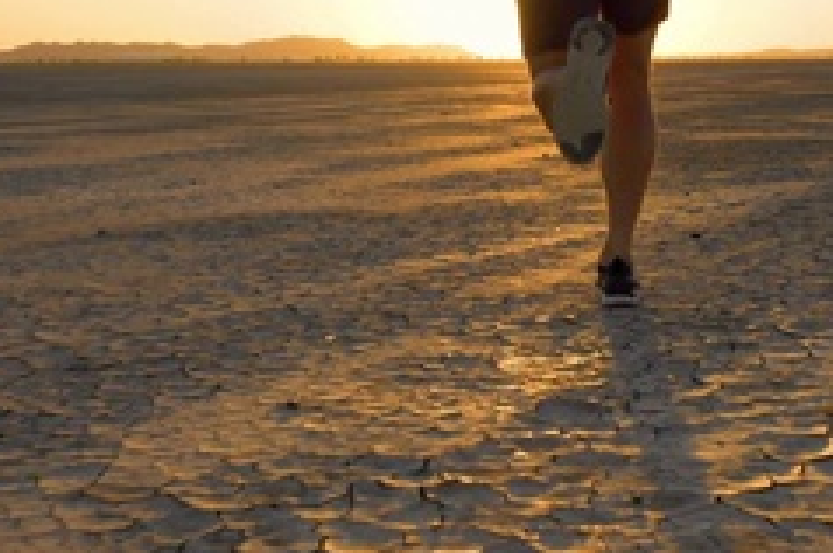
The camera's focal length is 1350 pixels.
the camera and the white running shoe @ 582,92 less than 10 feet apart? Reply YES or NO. YES
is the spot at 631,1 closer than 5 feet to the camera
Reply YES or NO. NO
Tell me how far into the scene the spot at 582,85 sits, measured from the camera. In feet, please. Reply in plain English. Its depth is about 8.3 feet.
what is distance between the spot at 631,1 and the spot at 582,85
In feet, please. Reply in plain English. Just about 0.9 feet.
